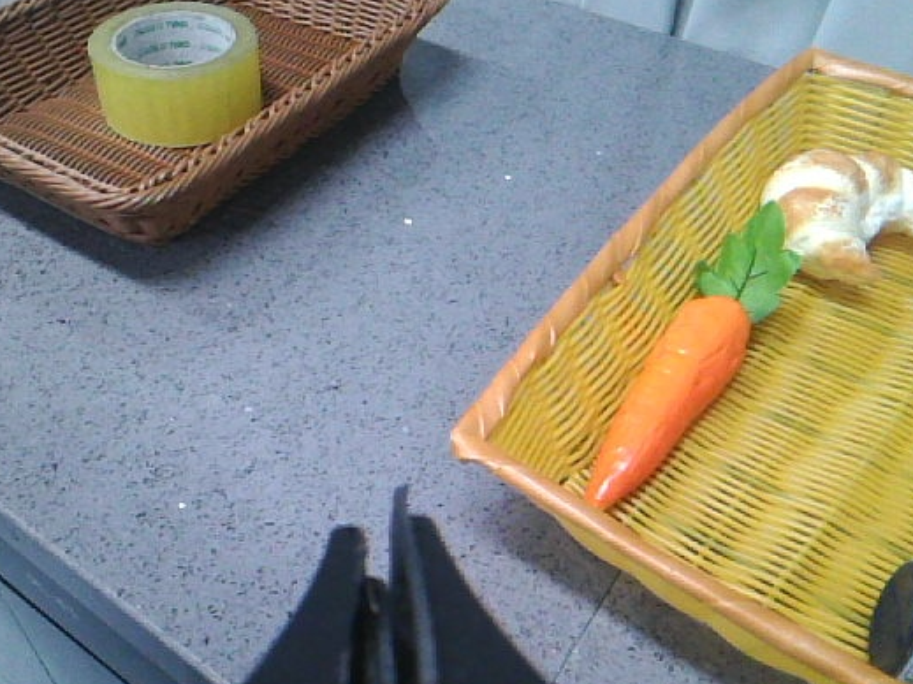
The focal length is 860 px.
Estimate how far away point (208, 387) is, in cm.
44.8
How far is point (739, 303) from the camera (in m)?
0.435
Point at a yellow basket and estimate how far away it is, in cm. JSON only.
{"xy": [774, 523], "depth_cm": 38.3}
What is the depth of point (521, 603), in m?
0.364
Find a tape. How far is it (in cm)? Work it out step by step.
Pixel: (169, 74)
Endpoints: (96, 80), (259, 67)
Span in pixels = √((259 - 96)² + (80 - 67)²) = 164 px
Real span ≈ 10.5 cm
Depth = focal length · real span / span in pixels = 860 · 10.5 / 164 = 55.1 cm
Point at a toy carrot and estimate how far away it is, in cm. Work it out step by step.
Pixel: (693, 363)
Endpoints: (661, 339), (728, 380)
Span in pixels = √((728 - 661)² + (380 - 339)²) = 79 px
Real span ≈ 3.6 cm
Depth = focal length · real span / span in pixels = 860 · 3.6 / 79 = 39.2 cm
